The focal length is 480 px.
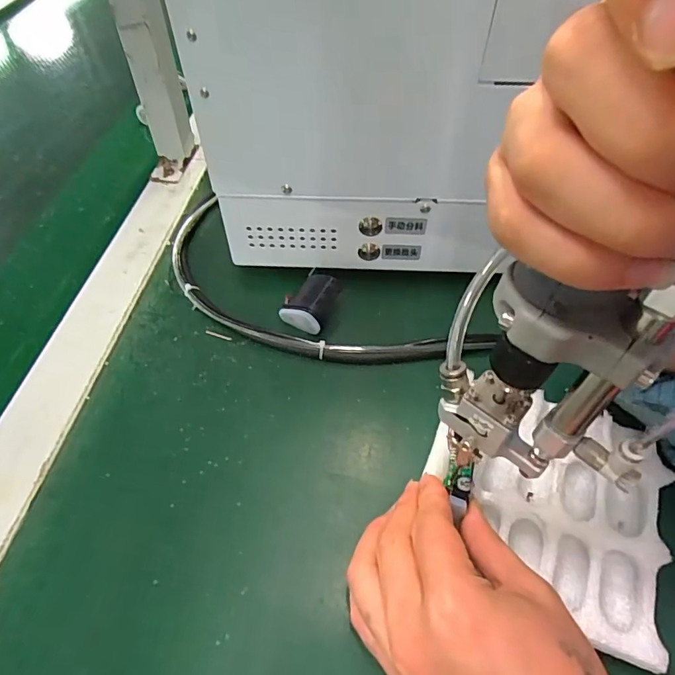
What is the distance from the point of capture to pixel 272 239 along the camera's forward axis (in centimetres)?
37.2

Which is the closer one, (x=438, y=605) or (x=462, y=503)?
(x=438, y=605)

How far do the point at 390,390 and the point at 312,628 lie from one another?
154 millimetres

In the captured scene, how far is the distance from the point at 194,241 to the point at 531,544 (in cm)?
35.6

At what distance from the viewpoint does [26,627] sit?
0.805 ft

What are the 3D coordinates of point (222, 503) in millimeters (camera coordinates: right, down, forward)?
(-69, 100, 287)

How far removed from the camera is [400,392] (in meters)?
0.337

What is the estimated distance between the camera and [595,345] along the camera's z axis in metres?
0.143

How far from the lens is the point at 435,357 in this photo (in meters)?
0.348

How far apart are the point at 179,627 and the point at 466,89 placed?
345mm

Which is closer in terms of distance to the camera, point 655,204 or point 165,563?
point 655,204

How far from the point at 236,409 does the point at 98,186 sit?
33.2 cm

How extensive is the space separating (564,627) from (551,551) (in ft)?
0.212

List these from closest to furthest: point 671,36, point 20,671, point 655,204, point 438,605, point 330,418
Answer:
point 671,36
point 655,204
point 438,605
point 20,671
point 330,418

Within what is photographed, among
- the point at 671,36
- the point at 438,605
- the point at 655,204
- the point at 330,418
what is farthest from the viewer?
the point at 330,418

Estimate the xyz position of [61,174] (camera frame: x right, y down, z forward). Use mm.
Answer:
(-303, -179, 524)

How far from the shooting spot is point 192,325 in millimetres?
373

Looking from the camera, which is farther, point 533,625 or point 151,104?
point 151,104

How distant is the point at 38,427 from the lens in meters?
0.313

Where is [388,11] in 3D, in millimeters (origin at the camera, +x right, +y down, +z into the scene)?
(27, -171, 251)

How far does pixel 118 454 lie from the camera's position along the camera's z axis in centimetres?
30.5

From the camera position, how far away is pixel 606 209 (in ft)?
0.365

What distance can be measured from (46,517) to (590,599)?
0.988 feet
